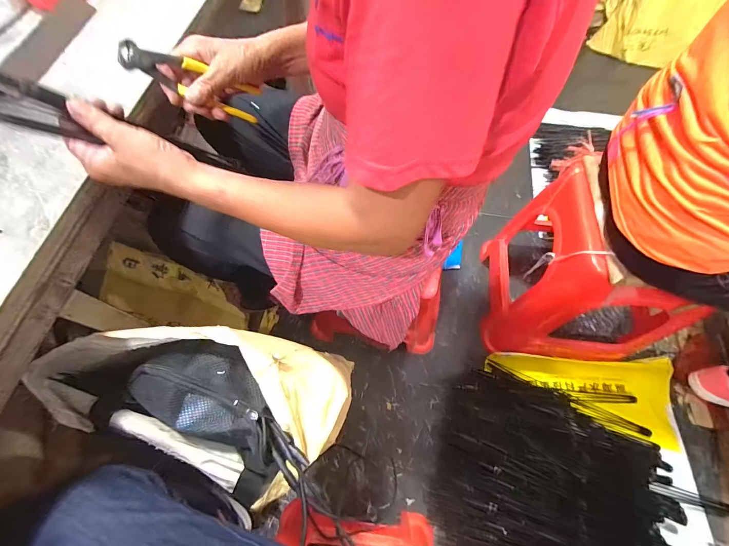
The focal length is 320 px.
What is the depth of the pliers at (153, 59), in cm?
41.9
